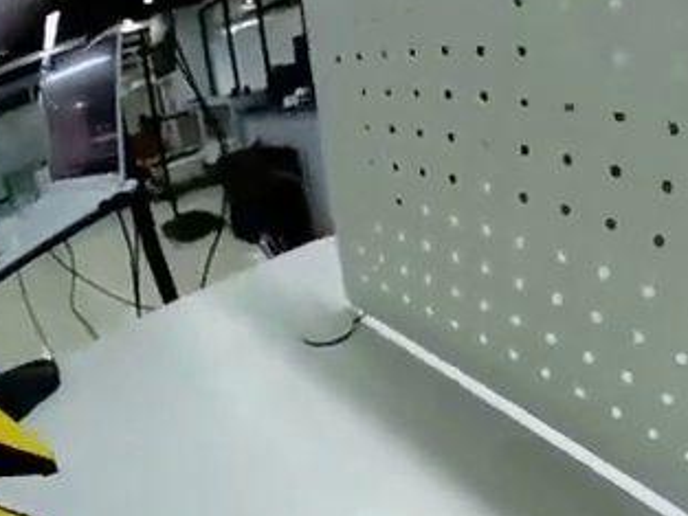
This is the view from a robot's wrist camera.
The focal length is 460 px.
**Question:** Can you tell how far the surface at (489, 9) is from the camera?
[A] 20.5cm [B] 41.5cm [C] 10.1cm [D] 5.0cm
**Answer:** A

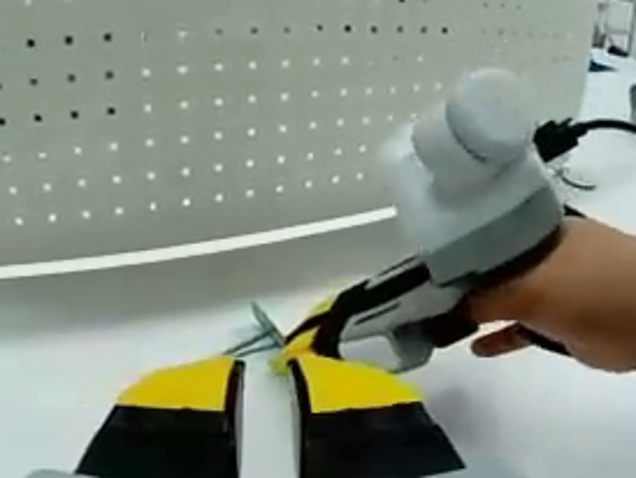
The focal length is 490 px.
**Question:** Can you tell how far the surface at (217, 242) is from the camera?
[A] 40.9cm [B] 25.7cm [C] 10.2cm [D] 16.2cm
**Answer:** A

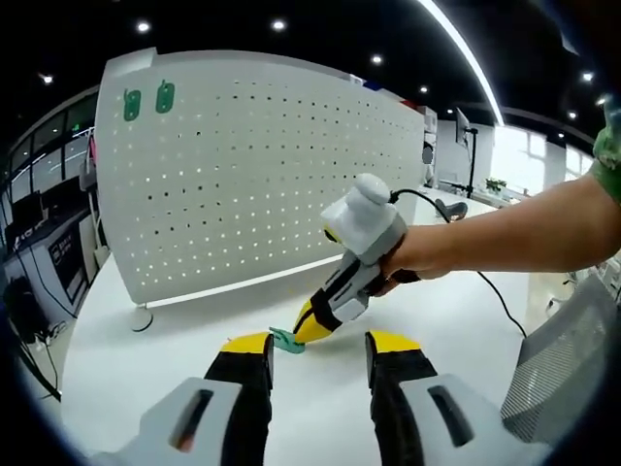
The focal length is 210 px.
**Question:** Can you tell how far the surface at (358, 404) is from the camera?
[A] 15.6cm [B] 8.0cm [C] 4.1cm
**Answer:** A

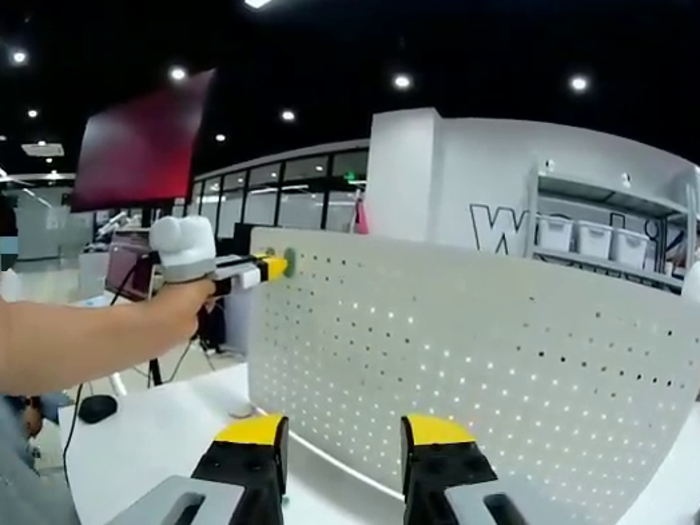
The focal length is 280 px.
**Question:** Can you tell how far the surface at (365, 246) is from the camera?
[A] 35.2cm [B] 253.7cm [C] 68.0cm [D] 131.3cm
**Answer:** A

